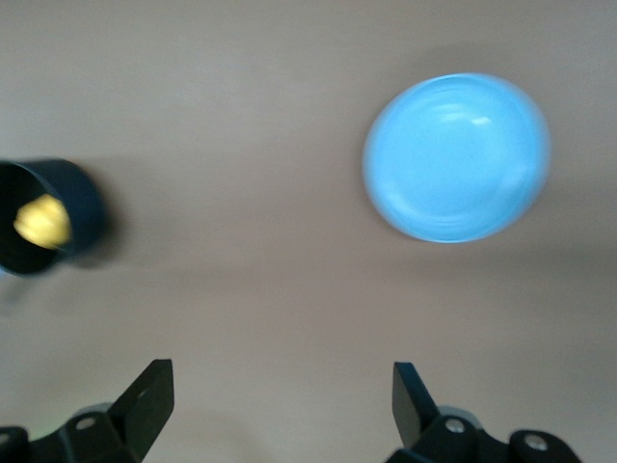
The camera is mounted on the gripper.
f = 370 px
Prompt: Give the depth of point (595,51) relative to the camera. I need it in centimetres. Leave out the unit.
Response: 40.6

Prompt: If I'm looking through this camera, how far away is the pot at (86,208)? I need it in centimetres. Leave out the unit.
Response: 53.8

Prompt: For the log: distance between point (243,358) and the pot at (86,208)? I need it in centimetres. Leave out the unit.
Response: 32.8

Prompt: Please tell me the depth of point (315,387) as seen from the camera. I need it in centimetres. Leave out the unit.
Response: 58.9

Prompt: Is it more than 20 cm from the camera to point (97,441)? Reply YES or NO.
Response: NO

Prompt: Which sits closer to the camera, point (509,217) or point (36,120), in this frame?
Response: point (509,217)

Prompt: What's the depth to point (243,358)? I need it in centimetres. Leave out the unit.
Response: 60.1

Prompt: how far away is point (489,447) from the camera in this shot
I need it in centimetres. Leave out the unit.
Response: 10.1

